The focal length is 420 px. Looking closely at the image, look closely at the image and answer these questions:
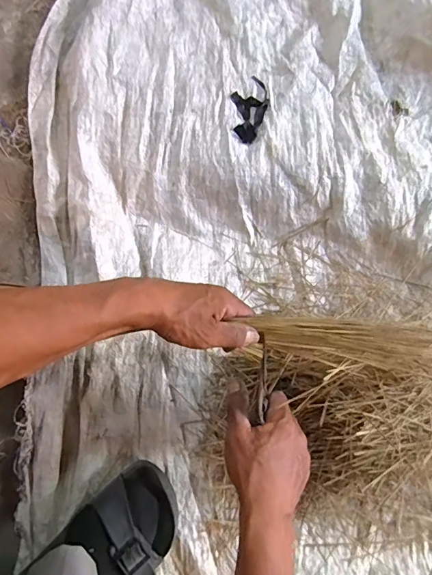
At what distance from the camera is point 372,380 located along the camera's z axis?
1.647ft

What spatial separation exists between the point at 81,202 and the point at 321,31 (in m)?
0.435

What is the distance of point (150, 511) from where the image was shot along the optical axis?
518 mm

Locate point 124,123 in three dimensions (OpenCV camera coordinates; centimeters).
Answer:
(-12.7, -22.7, 57.5)

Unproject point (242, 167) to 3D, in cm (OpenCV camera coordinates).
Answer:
(3.6, -16.4, 57.0)

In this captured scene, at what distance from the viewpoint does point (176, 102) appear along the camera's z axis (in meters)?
0.580

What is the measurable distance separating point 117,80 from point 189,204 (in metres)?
0.194

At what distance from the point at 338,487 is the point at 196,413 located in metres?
0.201

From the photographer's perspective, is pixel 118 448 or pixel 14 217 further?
pixel 14 217

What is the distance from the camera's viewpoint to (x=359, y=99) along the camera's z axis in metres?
0.593

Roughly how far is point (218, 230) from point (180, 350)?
18.3 centimetres

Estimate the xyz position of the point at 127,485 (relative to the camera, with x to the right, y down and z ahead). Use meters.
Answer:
(-0.110, 0.246, 0.516)

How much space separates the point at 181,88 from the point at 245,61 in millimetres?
102

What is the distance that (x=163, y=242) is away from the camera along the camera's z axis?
1.967 feet

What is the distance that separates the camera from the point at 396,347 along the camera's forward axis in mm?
448

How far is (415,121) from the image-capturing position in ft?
1.937

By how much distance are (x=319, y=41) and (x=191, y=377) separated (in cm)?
52.3

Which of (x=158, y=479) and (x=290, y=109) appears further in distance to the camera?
(x=290, y=109)

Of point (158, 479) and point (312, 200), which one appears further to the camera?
point (312, 200)

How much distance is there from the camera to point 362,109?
0.589 m

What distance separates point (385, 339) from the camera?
17.54 inches
